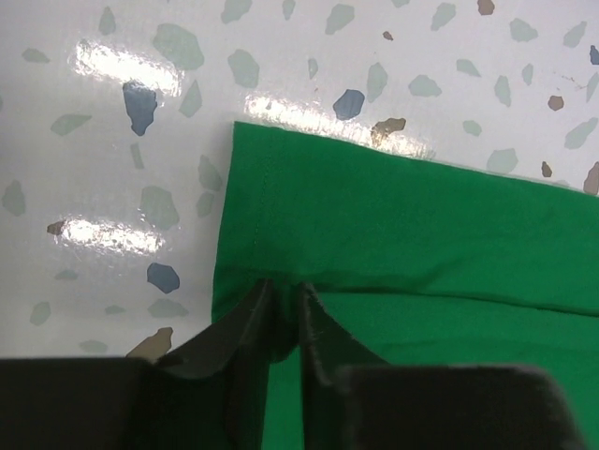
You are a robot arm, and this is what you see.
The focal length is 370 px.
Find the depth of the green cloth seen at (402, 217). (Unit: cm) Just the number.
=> 17.6
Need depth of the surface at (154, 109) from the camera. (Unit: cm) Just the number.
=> 14.7
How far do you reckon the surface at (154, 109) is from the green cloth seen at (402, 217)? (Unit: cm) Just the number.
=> 12.0
